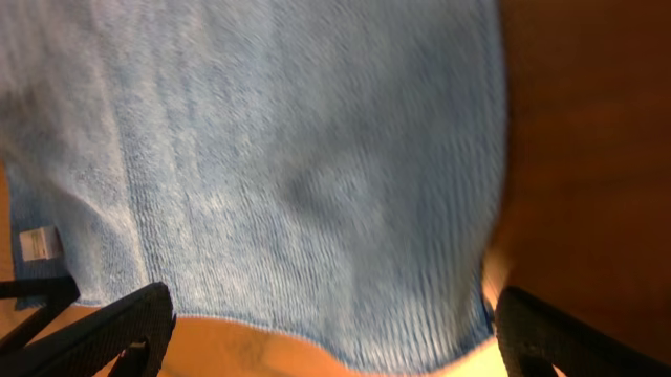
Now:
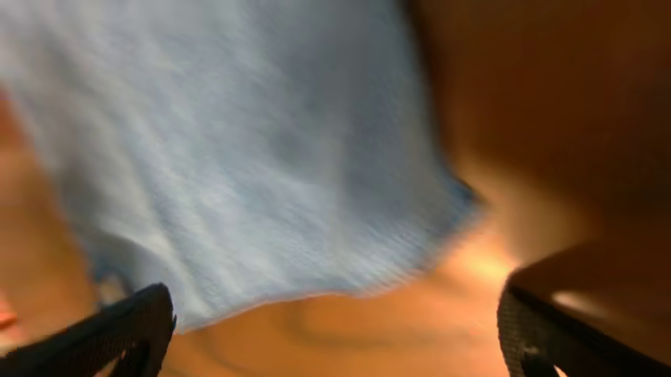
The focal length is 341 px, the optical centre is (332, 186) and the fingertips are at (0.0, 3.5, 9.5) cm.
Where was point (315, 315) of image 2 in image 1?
[279, 352]
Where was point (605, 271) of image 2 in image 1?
out of view
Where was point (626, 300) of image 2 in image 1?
out of view
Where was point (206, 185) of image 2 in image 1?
[201, 185]
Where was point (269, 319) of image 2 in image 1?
[222, 336]
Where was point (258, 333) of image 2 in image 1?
[202, 343]
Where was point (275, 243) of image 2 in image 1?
[261, 272]
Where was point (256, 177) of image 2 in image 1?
[266, 203]
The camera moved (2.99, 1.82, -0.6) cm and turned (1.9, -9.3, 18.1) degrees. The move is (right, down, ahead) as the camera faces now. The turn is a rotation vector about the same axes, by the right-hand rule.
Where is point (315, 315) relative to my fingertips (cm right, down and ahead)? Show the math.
In image 1: (279, 352)
Lens distortion: small
Corrected for the turn = (279, 352) rotated by (-1.9, 9.3, -18.1) degrees = (390, 366)
Disparity in x = 390 - 315 = 75 px
Pixels from centre = 390 - 332 = 58 px
Depth = (focal length × move right - pixels from centre × move ahead) / disparity = (341 × 2.99 - 58 × (-0.6)) / 75 = (1019.59 - (-34.8)) / 75 = 1054.39 / 75 = 14.1 cm
Right of the camera = (x - centre x) × depth / focal length = (315 - 332) × 14.1 / 341 = -0.7 cm
Down from the camera = (y - centre y) × depth / focal length = (315 - 186) × 14.1 / 341 = 5.3 cm
Offset = (right, down, depth) - fingertips = (-0.7, 5.3, 14.1) - (0.0, 3.5, 9.5) = (-0.7, 1.8, 4.6) cm
Between the fingers? no
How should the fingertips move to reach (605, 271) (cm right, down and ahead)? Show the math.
In image 1: out of view, so can't triangulate
Depth by eye ≈ 7.8 cm
Right of the camera = (x - centre x) × depth / focal length = (605 - 332) × 7.8 / 341 = 6.2 cm
Down from the camera = (y - centre y) × depth / focal length = (271 - 186) × 7.8 / 341 = 1.9 cm
Offset = (right, down, depth) - fingertips = (6.2, 1.9, 7.8) - (0.0, 3.5, 9.5) = (6.2, -1.6, -1.7) cm
Between the fingers? no
